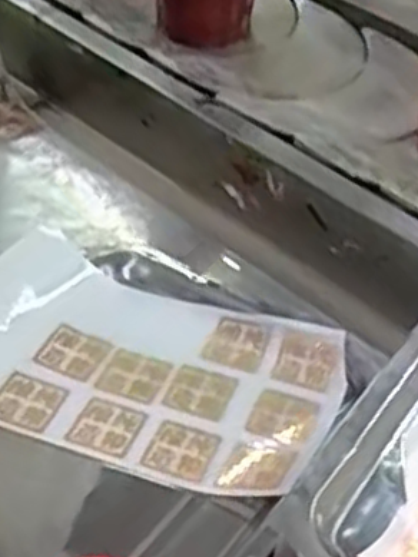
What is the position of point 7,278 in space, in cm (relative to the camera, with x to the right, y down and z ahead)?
(-10.3, 0.1, 48.9)

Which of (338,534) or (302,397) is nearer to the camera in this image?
(338,534)

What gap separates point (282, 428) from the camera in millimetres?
459

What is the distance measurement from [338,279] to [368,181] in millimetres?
69

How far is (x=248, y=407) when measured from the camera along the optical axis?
18.64 inches

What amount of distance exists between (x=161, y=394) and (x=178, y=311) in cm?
5.6

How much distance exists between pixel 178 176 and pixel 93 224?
92 mm

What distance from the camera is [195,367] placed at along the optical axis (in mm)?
497

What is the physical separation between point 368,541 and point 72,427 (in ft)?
0.548

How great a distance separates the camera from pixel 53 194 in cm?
61.7

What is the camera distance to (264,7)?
2.539ft

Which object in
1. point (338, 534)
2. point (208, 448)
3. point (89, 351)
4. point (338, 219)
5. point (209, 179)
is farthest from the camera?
point (209, 179)

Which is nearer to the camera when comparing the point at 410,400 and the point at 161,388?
the point at 410,400

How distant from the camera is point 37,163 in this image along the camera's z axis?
0.640 metres

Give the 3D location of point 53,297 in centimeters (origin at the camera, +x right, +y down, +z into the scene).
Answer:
(-8.1, 1.0, 49.4)

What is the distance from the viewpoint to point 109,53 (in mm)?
692

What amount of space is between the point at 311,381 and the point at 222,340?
0.182ft

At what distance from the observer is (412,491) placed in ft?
1.240

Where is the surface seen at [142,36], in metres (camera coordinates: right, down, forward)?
(-0.049, -0.181, 0.714)

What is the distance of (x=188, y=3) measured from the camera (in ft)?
2.353

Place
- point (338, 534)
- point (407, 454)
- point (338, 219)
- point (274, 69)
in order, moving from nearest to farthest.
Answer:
point (338, 534) → point (407, 454) → point (338, 219) → point (274, 69)

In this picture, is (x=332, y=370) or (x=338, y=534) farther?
(x=332, y=370)

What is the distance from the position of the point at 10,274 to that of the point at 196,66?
276mm
